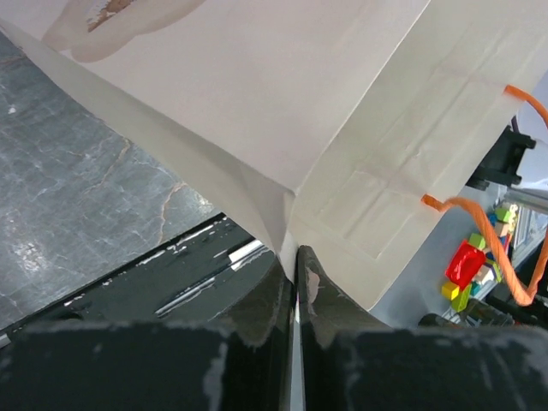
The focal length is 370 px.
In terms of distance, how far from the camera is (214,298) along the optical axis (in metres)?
0.44

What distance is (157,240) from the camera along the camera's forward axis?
381 mm

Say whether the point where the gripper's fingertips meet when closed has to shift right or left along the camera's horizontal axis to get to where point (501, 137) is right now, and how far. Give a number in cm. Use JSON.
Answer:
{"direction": "right", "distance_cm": 26.7}

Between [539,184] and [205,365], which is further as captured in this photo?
[539,184]

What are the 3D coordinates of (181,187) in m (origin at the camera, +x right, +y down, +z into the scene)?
(-0.091, -0.018, 0.375)

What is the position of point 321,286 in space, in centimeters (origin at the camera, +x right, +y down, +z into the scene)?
(1.3, 2.2, 9.8)

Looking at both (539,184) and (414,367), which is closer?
(414,367)

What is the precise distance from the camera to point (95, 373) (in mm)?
32

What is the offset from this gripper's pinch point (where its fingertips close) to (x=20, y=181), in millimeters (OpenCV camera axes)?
(-206, -38, 152)

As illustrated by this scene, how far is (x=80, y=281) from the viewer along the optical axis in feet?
1.16

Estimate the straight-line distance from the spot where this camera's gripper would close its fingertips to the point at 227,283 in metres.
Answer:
0.31

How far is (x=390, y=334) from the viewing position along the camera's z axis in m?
0.03

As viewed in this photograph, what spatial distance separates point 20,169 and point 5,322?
13.6 cm

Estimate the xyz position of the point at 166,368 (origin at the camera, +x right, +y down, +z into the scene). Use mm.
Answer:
(-9, 14, 32)

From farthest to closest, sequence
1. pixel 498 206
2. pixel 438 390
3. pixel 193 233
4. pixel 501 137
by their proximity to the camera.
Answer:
pixel 498 206 → pixel 501 137 → pixel 193 233 → pixel 438 390

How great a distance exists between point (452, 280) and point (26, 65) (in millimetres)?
784

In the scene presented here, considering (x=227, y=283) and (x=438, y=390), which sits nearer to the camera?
(x=438, y=390)

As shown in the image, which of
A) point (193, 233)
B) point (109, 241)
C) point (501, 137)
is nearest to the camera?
point (109, 241)

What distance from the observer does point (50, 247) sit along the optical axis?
0.33 m

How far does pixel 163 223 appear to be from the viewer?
1.244 feet

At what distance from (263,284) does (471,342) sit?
74mm

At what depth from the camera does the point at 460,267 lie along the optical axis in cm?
75.2

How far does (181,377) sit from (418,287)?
0.76 metres

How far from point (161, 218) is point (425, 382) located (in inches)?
14.49

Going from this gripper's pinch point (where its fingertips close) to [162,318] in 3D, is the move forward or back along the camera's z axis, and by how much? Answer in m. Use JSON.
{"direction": "forward", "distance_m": 0.260}

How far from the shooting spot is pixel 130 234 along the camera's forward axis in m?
0.36

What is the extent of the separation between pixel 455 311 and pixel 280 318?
3.005 feet
